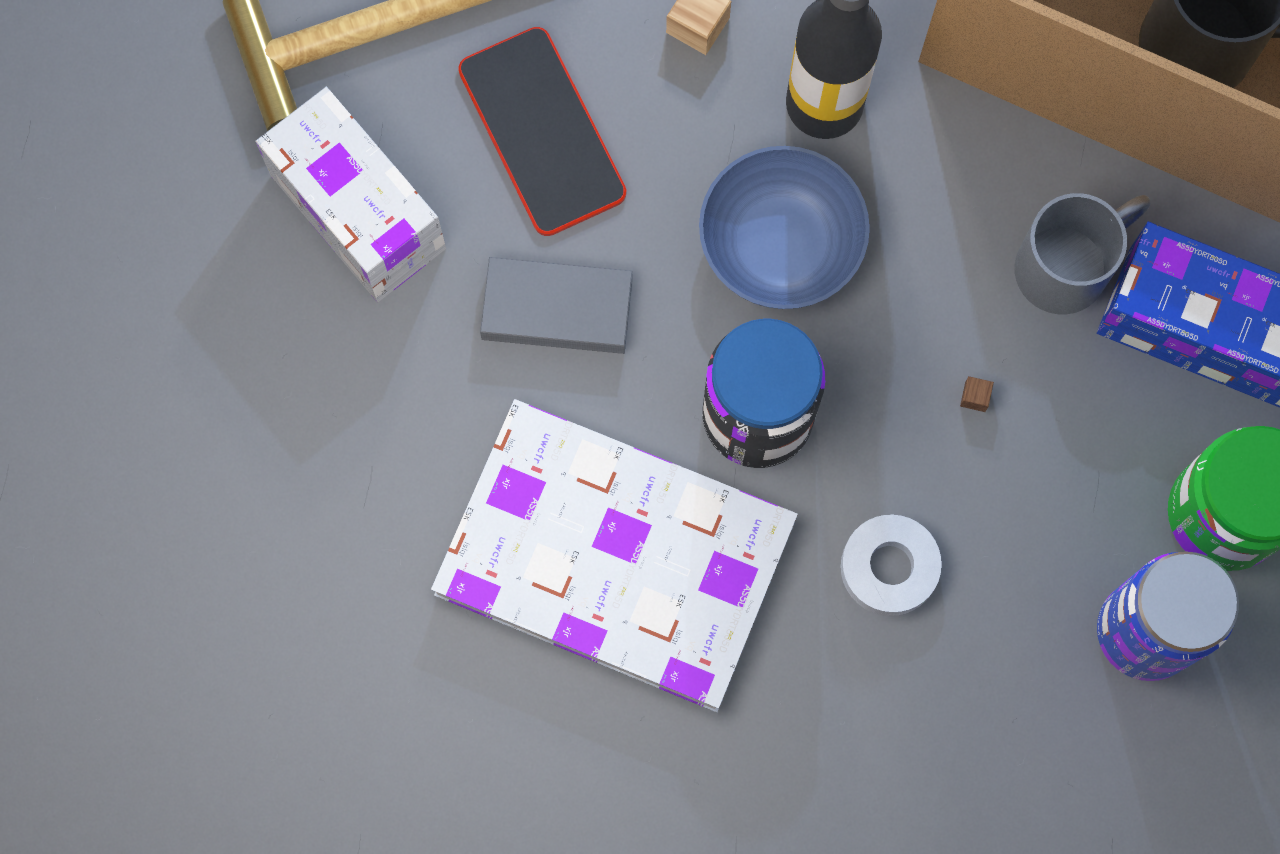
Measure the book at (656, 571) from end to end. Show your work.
True size: about 22.3 cm
Endpoints: (472, 496), (757, 613)
Size in pixels = sqrt((757 - 472)^2 + (613 - 496)^2) = 308 px
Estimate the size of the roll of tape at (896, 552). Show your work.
True size: about 7.4 cm
Endpoints: (868, 610), (913, 520)
Size in pixels = sqrt((913 - 868)^2 + (610 - 520)^2) = 101 px
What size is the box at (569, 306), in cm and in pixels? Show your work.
True size: about 10.7 cm
Endpoints: (484, 298), (628, 312)
Size in pixels = sqrt((628 - 484)^2 + (312 - 298)^2) = 145 px
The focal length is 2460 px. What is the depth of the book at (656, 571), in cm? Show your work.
Depth = focal length * true size / size in pixels = 2460 * 22.3 / 308 = 178.1 cm
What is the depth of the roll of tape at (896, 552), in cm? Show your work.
Depth = focal length * true size / size in pixels = 2460 * 7.4 / 101 = 180.2 cm
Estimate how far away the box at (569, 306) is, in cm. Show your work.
Depth = focal length * true size / size in pixels = 2460 * 10.7 / 145 = 181.5 cm
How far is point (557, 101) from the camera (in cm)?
187.4
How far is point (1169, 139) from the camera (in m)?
1.814
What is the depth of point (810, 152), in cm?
183.5
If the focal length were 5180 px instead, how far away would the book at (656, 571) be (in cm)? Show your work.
Depth = focal length * true size / size in pixels = 5180 * 22.3 / 308 = 375.0 cm
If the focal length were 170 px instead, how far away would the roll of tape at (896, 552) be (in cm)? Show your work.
Depth = focal length * true size / size in pixels = 170 * 7.4 / 101 = 12.5 cm
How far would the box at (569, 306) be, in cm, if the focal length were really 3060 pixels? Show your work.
Depth = focal length * true size / size in pixels = 3060 * 10.7 / 145 = 225.8 cm
